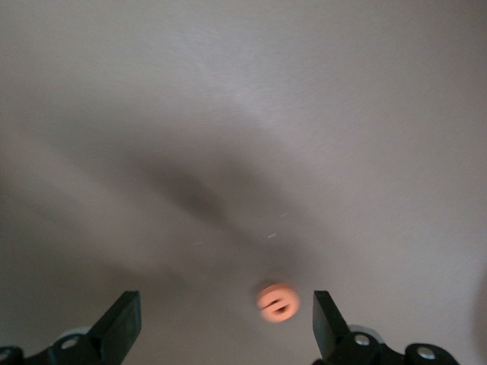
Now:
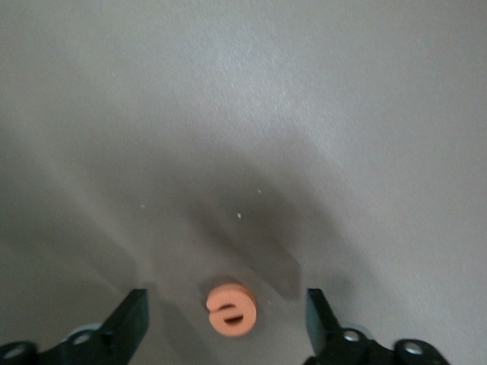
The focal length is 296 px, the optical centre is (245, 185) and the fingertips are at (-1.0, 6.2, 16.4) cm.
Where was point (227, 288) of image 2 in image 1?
[272, 289]
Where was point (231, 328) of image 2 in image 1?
[281, 315]
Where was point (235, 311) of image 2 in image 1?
[281, 303]
